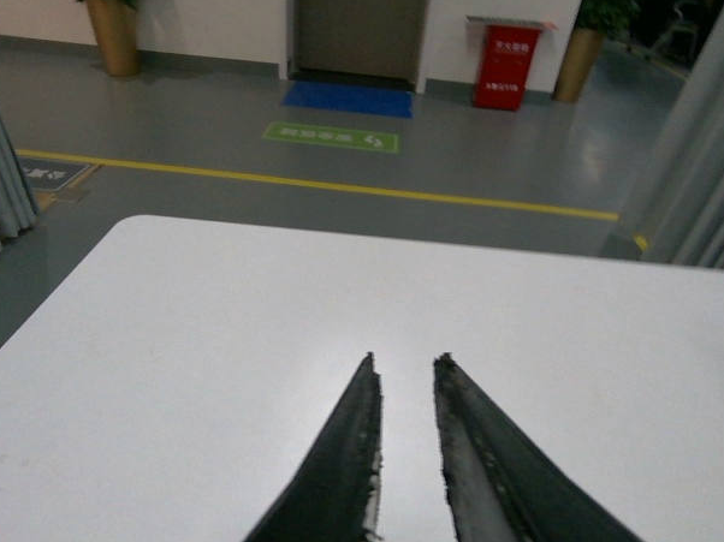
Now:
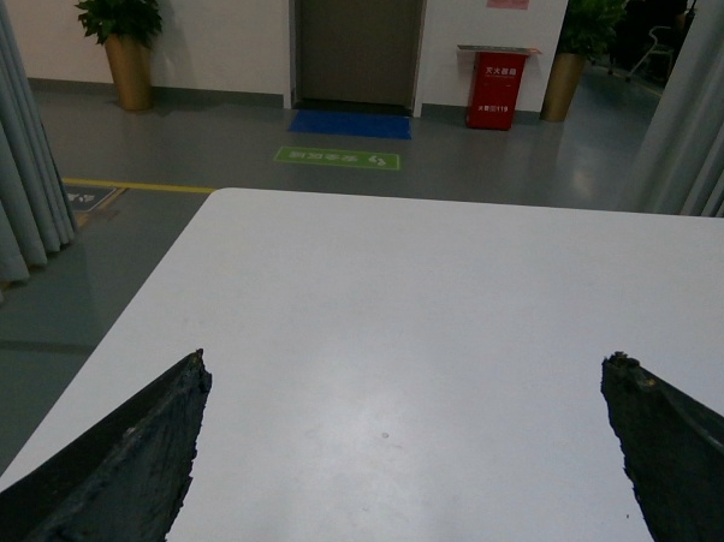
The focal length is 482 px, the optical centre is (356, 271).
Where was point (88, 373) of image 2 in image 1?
out of view
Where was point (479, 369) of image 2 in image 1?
out of view
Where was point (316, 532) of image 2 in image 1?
out of view
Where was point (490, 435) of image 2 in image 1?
out of view
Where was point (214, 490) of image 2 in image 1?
out of view
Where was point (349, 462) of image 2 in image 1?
out of view
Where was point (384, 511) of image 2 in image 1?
out of view
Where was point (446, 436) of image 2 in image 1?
out of view
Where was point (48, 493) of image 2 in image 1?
on the gripper
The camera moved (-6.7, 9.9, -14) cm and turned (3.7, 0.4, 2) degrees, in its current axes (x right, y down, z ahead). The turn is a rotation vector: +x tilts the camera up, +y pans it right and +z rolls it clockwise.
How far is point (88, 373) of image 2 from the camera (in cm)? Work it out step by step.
In image 1: out of view, so can't triangulate
Depth ≈ 39.4 cm
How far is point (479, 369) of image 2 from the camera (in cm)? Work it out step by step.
In image 1: out of view, so can't triangulate
Depth ≈ 41.6 cm
